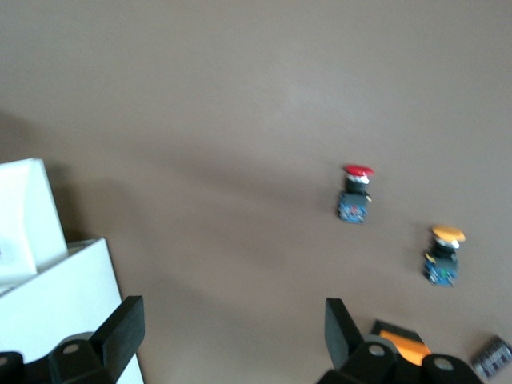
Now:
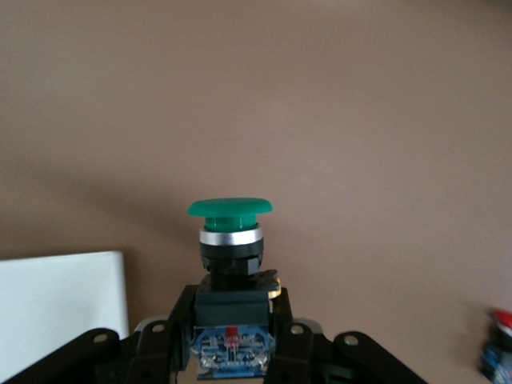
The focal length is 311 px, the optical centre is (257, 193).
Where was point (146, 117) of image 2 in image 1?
[51, 28]
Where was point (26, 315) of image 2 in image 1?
out of view
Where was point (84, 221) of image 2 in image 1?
[22, 122]
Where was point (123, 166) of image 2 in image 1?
[42, 73]
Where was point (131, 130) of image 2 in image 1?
[42, 42]
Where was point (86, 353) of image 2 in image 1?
on the gripper
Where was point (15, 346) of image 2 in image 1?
out of view
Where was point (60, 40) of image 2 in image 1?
out of view
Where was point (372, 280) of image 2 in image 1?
[248, 150]
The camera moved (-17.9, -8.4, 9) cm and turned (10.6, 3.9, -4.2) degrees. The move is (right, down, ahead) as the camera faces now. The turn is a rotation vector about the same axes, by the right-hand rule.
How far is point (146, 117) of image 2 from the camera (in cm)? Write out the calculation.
Match in image 1: (51, 28)
Lens distortion: small
Corrected for the turn = (51, 28) rotated by (-10.6, -3.9, 4.2) degrees = (48, 76)
Shift in x = 48 - 146 = -98 px
Pixels from centre = 48 - 257 = -209 px
Depth = (focal length · move right - pixels from centre · move ahead) / shift = (311 · (-17.9) - (-209) · 9) / (-98) = (-5566.9 - (-1881)) / (-98) = -3685.9 / (-98) = 37.6 cm
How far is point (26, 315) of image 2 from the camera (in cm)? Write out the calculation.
Match in image 1: out of view, so can't triangulate
Depth ≈ 29.9 cm
